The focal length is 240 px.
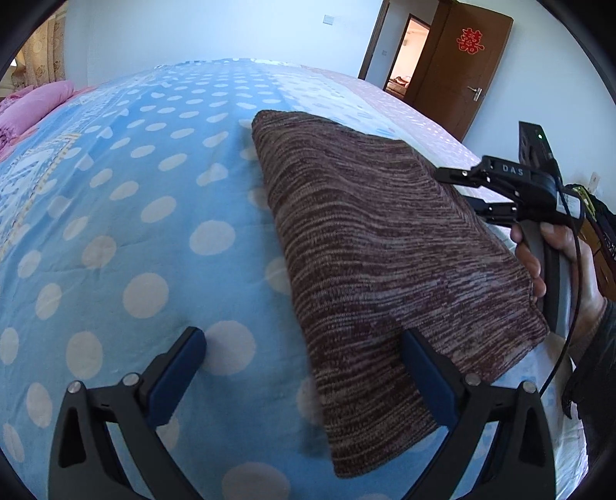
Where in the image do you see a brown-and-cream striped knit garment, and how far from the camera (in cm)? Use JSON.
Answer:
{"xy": [370, 246], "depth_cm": 13.7}

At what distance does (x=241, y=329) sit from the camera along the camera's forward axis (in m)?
0.122

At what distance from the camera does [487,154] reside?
4.768 feet

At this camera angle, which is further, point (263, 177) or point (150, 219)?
point (263, 177)

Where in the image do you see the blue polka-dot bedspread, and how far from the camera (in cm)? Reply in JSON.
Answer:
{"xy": [116, 215], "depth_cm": 14.7}

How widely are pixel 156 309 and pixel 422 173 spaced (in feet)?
0.863

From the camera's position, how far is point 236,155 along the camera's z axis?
21.8cm

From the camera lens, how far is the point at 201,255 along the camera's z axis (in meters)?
0.145

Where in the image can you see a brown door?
[462, 69]

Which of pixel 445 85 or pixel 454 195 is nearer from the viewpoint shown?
pixel 454 195

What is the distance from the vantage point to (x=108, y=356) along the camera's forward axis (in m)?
0.092

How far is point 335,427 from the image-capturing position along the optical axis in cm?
8.4

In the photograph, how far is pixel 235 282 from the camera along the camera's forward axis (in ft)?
0.457

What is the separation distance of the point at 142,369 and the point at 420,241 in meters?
0.201

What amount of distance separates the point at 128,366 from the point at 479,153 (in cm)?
248.3

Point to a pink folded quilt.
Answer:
(27,112)

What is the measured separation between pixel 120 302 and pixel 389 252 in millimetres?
173

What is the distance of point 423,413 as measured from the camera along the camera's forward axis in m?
0.089

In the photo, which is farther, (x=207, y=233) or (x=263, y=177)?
(x=263, y=177)

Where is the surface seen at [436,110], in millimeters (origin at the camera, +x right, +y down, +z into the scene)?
(1393, -1564, 1758)

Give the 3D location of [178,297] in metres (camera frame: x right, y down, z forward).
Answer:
(-0.073, 0.021, 0.125)
